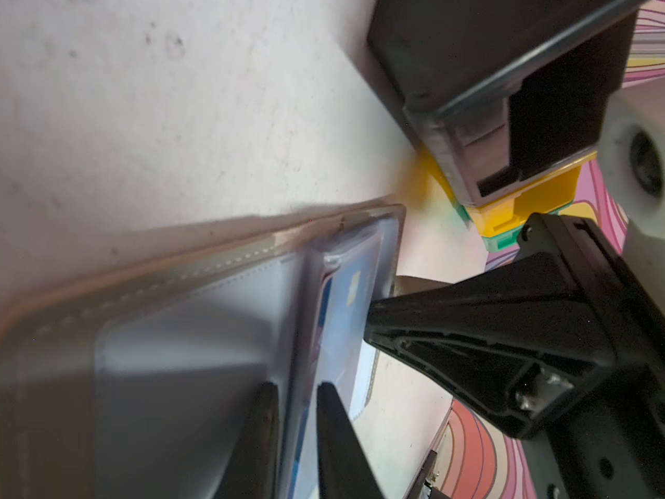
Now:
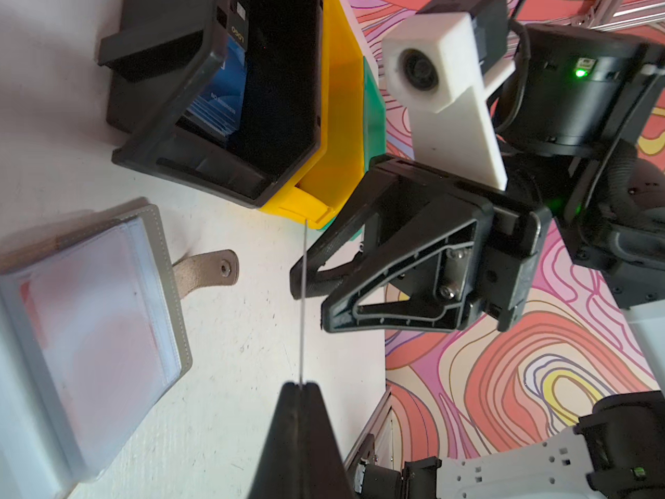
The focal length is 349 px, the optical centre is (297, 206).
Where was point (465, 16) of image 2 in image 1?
moved
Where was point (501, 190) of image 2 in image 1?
moved
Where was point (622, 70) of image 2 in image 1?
moved
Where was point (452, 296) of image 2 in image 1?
moved
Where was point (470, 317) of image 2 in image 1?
moved
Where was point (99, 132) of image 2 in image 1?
[355, 53]
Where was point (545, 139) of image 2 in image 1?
out of view
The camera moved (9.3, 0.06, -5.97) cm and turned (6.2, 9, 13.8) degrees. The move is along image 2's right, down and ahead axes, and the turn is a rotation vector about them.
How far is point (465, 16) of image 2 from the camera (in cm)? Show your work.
Match in image 1: it moved, so can't triangulate
Estimated depth: about 13.2 cm
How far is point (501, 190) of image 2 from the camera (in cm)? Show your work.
Match in image 1: it moved, so can't triangulate
Estimated depth: about 17.3 cm
